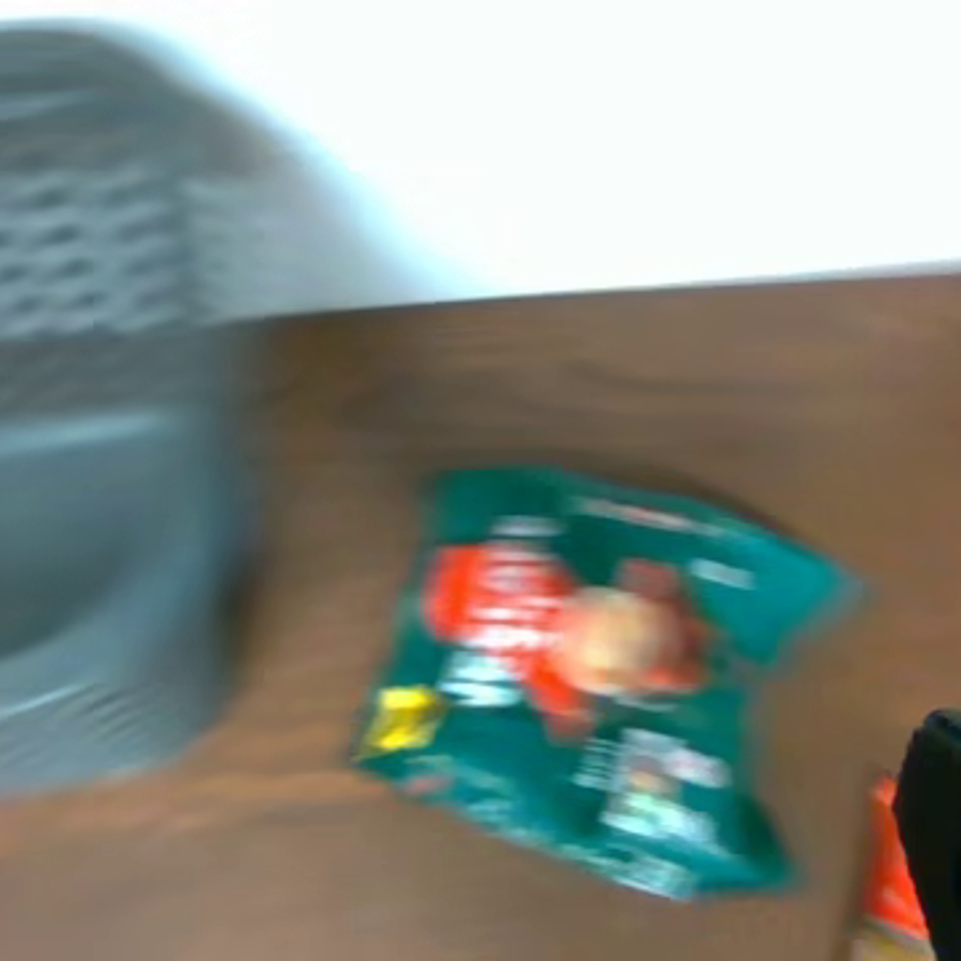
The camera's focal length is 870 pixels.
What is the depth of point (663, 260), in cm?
65.6
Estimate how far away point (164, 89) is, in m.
0.481
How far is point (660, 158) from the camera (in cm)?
57.0
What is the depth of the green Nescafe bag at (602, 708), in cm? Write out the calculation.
Actual size ~ 19.5 cm
Opposite edges: (557, 854), (668, 497)
Size in pixels = sqrt((668 - 557)**2 + (854 - 497)**2) = 374 px
Distance from the camera = focal length * actual size / size in pixels = 870 * 19.5 / 374 = 45.4 cm
